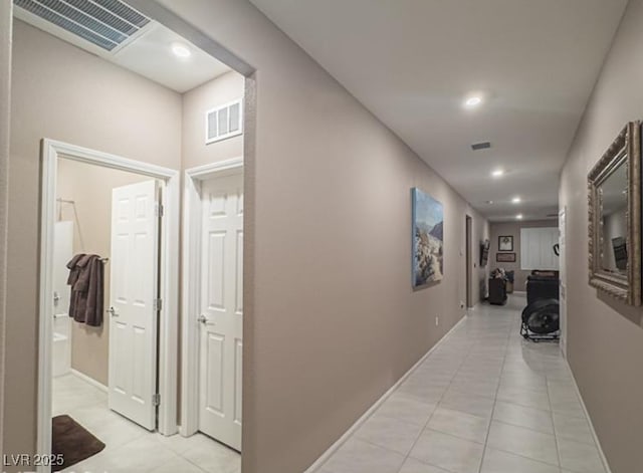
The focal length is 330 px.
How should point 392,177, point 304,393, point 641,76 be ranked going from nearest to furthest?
point 641,76, point 304,393, point 392,177

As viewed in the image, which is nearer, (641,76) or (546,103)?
(641,76)

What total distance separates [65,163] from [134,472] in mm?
3512

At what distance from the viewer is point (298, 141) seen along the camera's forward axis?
2.04m

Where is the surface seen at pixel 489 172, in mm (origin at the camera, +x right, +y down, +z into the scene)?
(2549, -974, 5066)

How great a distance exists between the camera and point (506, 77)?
2.42 metres

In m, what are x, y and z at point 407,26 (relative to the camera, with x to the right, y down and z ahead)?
(0.48, -1.18, 1.87)

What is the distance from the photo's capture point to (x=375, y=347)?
2980mm

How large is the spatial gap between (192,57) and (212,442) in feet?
9.19

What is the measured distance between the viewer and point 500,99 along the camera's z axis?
2.76 meters

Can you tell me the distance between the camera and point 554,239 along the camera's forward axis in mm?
11336

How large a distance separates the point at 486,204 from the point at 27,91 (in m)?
8.55

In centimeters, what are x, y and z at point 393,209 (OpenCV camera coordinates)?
(73, -28, 342)

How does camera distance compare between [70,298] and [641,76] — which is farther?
[70,298]

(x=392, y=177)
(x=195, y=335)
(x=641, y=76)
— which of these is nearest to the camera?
(x=641, y=76)

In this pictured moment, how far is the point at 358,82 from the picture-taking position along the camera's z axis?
2.50m

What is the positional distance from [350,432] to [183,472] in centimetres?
117

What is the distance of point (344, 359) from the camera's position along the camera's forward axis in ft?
8.13

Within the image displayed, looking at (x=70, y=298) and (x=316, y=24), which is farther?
(x=70, y=298)

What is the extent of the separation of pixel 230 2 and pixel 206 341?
2281mm

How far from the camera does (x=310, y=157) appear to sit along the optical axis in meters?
2.15

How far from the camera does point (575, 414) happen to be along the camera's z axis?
2.89 m

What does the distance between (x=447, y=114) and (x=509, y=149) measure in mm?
1445
